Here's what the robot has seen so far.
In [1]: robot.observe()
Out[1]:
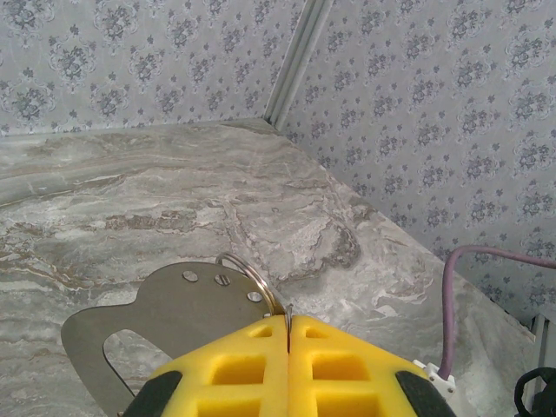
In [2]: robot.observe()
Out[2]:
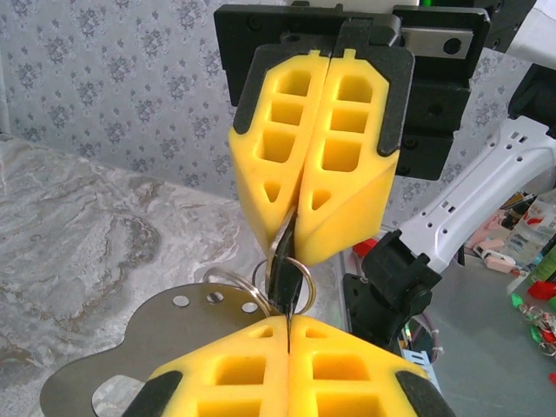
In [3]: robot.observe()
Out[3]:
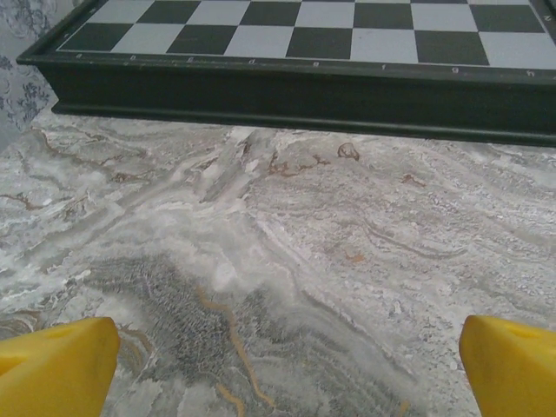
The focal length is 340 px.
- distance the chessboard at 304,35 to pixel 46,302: 8.6in
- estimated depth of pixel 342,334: 5.9in
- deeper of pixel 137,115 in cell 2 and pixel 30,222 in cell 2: pixel 137,115 in cell 2
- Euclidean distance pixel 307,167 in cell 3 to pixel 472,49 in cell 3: 4.9in
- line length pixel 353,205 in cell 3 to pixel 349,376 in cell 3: 3.5in
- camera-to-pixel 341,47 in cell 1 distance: 30.2in
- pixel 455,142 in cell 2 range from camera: 26.8in
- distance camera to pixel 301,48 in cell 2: 4.5in
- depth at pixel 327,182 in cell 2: 3.7in
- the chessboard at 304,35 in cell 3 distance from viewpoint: 9.0in
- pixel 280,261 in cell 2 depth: 3.6in
